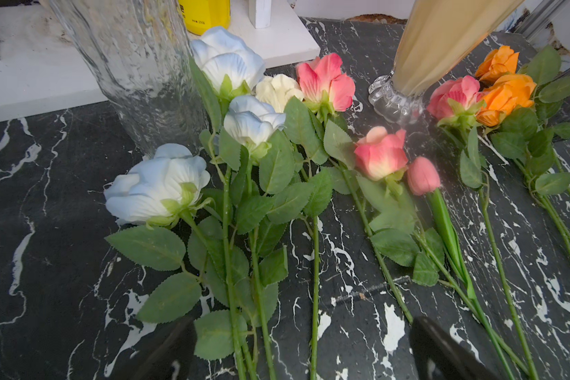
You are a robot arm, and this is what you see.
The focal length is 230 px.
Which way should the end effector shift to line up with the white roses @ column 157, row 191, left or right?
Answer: left
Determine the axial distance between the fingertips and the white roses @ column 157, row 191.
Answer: 11.4 cm
